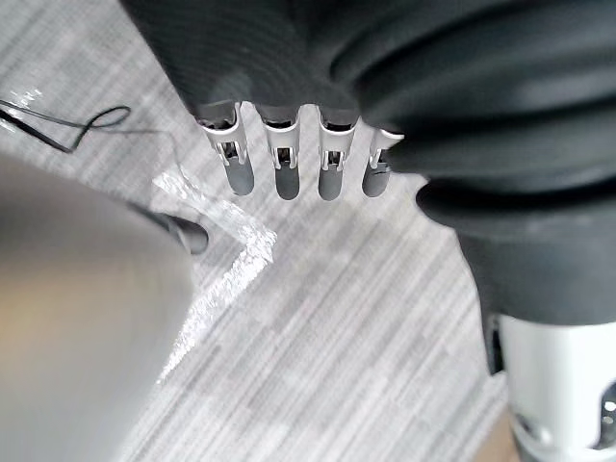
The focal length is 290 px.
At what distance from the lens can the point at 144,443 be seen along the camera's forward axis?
1.861 ft

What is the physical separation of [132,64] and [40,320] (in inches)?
22.76

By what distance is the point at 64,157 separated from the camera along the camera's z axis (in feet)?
1.56

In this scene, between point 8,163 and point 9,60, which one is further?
point 9,60

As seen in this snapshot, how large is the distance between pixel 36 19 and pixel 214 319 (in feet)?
1.86

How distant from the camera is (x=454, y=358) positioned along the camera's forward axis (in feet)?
2.64

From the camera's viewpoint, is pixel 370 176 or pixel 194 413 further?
pixel 194 413

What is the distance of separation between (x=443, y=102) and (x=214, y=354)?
24.94 inches

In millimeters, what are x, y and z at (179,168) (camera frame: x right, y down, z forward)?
(-248, -128, 523)

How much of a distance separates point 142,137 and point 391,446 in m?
0.92

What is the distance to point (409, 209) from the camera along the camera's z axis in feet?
2.22

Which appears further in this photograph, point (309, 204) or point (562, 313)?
point (309, 204)

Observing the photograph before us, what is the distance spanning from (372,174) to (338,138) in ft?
0.10

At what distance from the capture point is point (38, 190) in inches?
3.07

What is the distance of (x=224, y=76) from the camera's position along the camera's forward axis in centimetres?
6.5

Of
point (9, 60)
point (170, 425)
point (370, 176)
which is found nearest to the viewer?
point (370, 176)

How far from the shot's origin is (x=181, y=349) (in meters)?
0.56

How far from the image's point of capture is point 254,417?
2.068 ft

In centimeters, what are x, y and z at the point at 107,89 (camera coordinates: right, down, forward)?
(-34.6, -24.7, 47.8)

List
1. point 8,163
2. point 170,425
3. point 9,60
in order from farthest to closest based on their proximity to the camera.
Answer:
1. point 170,425
2. point 9,60
3. point 8,163

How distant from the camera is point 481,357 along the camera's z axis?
0.84 m

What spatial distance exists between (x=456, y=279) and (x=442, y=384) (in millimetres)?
298

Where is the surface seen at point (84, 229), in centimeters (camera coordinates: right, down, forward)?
(-6.6, -0.3, 8.2)
